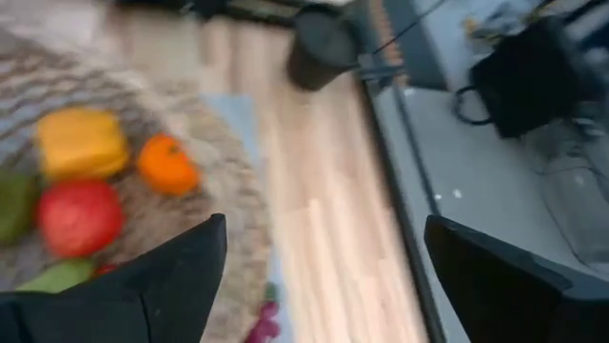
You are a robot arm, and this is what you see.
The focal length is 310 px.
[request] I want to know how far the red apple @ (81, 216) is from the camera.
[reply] Somewhere near 27.5 centimetres.
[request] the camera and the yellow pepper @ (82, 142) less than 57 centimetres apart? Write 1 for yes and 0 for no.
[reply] 1
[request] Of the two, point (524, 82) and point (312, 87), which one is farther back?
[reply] Point (524, 82) is further.
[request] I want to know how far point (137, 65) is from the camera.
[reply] The camera is 42.3 centimetres from point (137, 65).
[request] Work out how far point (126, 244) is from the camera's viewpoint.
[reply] Roughly 33.8 centimetres.
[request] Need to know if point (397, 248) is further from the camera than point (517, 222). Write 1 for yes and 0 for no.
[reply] 0
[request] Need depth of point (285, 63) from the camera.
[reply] Estimated at 52.8 centimetres.
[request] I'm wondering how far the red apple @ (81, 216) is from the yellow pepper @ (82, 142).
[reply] About 7.6 centimetres.
